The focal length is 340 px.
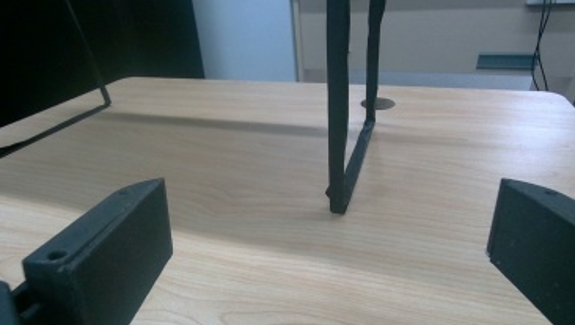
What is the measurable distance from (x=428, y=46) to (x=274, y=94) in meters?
1.121

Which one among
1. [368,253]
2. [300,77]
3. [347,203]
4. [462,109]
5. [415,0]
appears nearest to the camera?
[368,253]

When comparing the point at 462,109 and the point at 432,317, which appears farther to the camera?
the point at 462,109

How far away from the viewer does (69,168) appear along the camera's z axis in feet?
1.393

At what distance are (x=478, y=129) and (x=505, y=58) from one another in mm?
1209

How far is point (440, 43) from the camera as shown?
143.3 cm

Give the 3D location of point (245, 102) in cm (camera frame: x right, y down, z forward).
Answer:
(-7.1, -10.2, 59.2)

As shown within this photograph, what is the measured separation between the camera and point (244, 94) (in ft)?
2.057

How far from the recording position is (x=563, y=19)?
1240 mm

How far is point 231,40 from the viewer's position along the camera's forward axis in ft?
5.905

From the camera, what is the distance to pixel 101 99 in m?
0.678

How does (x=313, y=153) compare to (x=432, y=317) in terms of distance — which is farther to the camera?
(x=313, y=153)

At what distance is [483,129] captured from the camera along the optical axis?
1.391 feet

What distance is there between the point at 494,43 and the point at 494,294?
4.774 feet

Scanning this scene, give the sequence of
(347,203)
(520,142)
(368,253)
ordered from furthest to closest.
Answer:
(520,142), (347,203), (368,253)

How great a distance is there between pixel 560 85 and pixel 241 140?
148.8cm

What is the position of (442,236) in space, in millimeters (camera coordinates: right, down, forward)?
(123, 59, 266)

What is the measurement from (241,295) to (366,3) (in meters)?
1.499

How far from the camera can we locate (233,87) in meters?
0.679

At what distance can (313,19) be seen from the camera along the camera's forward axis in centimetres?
159.5

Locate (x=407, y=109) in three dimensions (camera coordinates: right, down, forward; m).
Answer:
(0.180, -0.080, 0.506)

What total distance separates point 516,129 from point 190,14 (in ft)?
5.559
